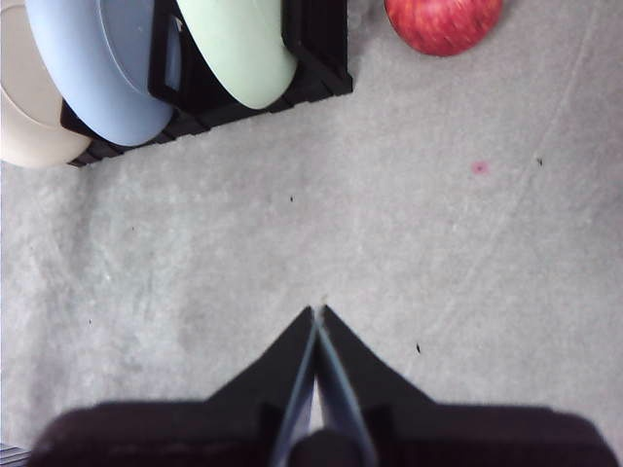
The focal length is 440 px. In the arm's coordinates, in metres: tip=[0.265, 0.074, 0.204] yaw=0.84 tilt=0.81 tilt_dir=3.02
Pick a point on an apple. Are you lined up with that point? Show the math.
Apple: pixel (442, 28)
Where the gripper would land if lowered straight down: (465, 338)
Gap right in the picture ≈ 0.014 m (as if seen from straight overhead; perspective puts the point's pixel left of the landing spot)
Gap up in the picture ≈ 0.193 m
Picture right, in the arm's axes = (cos(yaw), sin(yaw)) = (cos(0.84), sin(0.84)) = (0.667, 0.745)
Picture up, in the arm's axes = (-sin(yaw), cos(yaw)) = (-0.745, 0.667)
Move = gap right * picture right + gap up * picture up = 0.014 * (0.667, 0.745) + 0.193 * (-0.745, 0.667) = (-0.134, 0.139) m
New position = tip + move = (0.265, 0.074) + (-0.134, 0.139) = (0.131, 0.213) m
Distance to move = sqrt((-0.134)^2 + 0.139^2) = 0.193 m
Lined up (within 0.02 m)? 0.193 >= 0.02, so no
